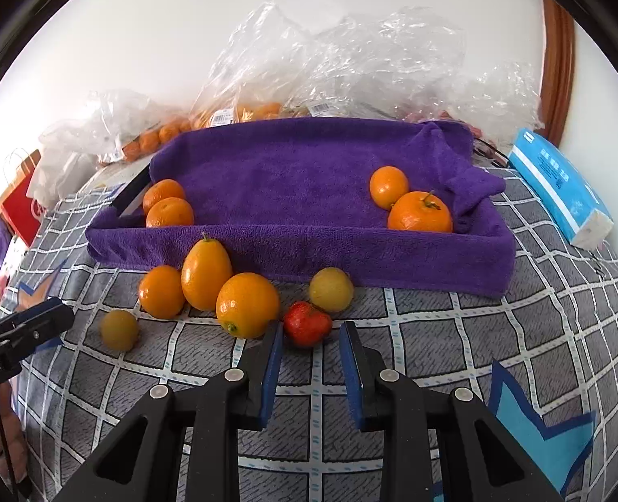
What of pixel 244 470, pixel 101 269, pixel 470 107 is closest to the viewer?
pixel 244 470

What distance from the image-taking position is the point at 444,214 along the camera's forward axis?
0.440 feet

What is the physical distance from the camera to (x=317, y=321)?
4.44 inches

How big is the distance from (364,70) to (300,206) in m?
0.219

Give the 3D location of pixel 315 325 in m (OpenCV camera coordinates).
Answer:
(0.003, 0.034, 0.112)

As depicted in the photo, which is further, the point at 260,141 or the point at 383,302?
the point at 260,141

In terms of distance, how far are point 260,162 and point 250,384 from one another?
0.778 ft

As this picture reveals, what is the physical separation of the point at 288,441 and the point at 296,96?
1.192ft

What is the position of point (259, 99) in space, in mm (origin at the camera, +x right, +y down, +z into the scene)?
(-77, -236, 330)

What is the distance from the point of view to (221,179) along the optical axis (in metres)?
0.240

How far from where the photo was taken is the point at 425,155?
9.28 inches

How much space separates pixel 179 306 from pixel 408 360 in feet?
0.432

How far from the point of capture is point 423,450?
0.136 feet

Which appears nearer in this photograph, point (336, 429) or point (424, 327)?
point (336, 429)

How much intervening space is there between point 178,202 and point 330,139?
0.619 ft

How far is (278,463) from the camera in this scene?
0.079 metres

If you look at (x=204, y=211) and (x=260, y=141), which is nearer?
(x=204, y=211)

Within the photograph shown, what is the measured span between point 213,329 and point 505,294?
191mm

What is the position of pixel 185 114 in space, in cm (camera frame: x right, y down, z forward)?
(-23.5, -26.4, 38.3)

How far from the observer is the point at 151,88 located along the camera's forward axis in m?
0.368

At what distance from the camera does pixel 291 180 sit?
227mm

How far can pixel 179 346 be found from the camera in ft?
0.402

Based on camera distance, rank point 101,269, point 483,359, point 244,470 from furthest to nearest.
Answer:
point 101,269 > point 483,359 > point 244,470
